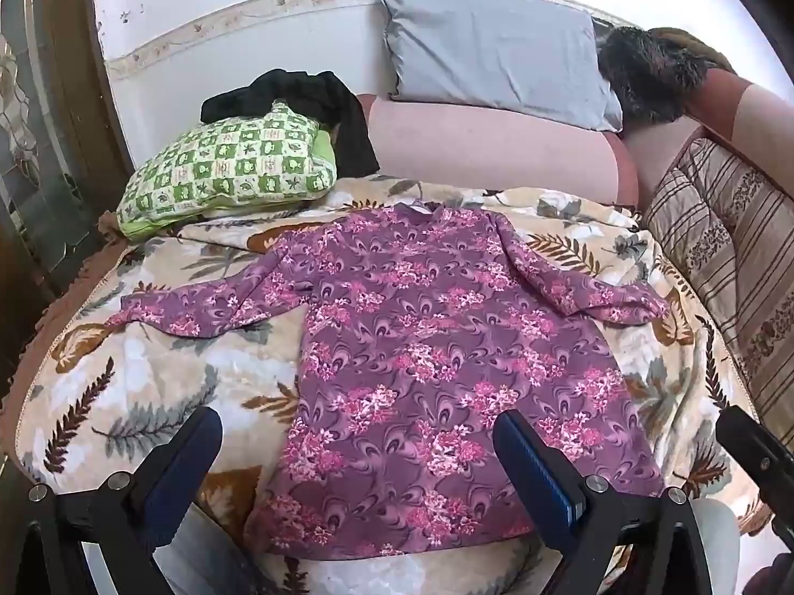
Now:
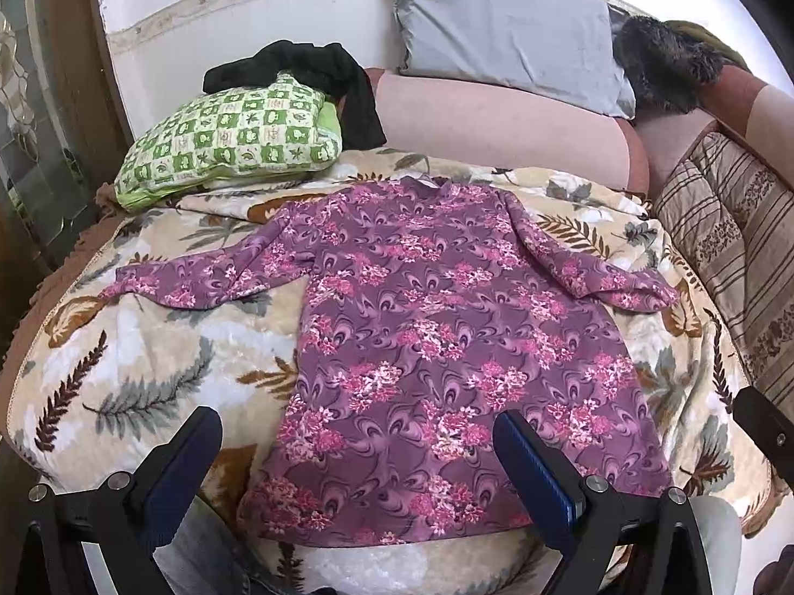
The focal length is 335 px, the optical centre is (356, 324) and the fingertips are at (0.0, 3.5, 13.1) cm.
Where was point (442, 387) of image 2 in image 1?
[436, 407]
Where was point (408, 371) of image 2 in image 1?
[403, 393]
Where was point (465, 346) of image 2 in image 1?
[458, 367]
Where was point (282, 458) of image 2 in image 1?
[286, 478]
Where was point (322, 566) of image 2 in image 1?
[326, 579]
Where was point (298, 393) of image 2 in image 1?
[300, 416]
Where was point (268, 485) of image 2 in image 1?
[274, 503]
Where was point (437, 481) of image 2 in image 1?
[432, 495]
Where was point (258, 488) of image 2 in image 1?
[264, 505]
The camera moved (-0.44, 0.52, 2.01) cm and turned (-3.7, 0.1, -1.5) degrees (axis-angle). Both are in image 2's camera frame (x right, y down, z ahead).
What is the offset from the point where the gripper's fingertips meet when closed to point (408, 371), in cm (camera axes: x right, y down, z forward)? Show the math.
Match in image 1: (403, 393)
Lens distortion: small
Corrected for the turn = (403, 393) rotated by (3.7, -0.1, 1.5) degrees = (400, 372)
Disparity in x = 400 − 408 = -8 px, too small to triangulate
Depth ≈ 31.9 cm
Right of the camera = (x − centre x) × depth / focal length = (408 − 356) × 31.9 / 335 = 5.0 cm
Down from the camera = (y − centre y) × depth / focal length = (371 − 324) × 31.9 / 335 = 4.5 cm
From the fingertips = (right, down, depth) − fingertips = (5.0, 4.5, 31.9) − (0.0, 3.5, 13.1) = (5.0, 1.0, 18.8) cm
Between the fingers? no
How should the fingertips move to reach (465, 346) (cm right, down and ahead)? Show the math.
Match in image 1: (458, 367)
Lens distortion: small
Corrected for the turn = (458, 367) rotated by (3.7, -0.1, 1.5) degrees = (456, 348)
Disparity in x = 456 − 465 = -9 px, too small to triangulate
Depth ≈ 34.7 cm
Right of the camera ≈ 11.7 cm
Down from the camera ≈ 2.3 cm
From the fingertips = (right, down, depth) − fingertips = (11.7, 2.3, 34.7) − (0.0, 3.5, 13.1) = (11.7, -1.2, 21.6) cm
Between the fingers? no
